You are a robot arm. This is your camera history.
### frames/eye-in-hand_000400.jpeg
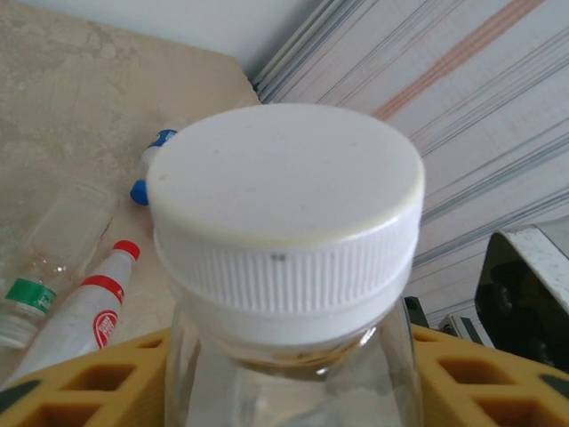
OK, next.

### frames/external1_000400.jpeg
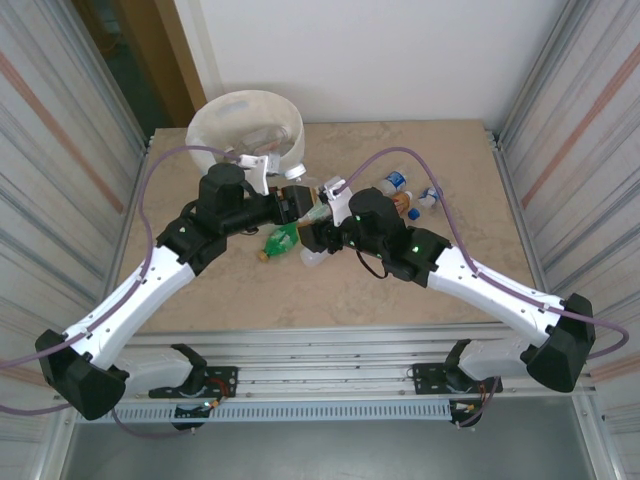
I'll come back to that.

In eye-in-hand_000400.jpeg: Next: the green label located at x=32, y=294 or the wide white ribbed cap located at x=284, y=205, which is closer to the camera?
wide white ribbed cap
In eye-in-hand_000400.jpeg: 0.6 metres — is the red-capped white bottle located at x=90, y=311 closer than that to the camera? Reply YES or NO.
YES
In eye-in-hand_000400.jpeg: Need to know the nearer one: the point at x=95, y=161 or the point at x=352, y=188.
point at x=352, y=188
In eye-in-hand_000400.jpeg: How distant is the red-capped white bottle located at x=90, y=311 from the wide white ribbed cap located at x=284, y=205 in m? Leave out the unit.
0.327
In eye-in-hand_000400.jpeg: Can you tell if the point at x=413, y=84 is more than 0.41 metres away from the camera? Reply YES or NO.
YES
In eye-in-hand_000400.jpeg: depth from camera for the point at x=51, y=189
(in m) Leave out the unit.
0.397
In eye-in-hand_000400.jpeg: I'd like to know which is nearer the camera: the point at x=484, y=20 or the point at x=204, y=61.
point at x=484, y=20
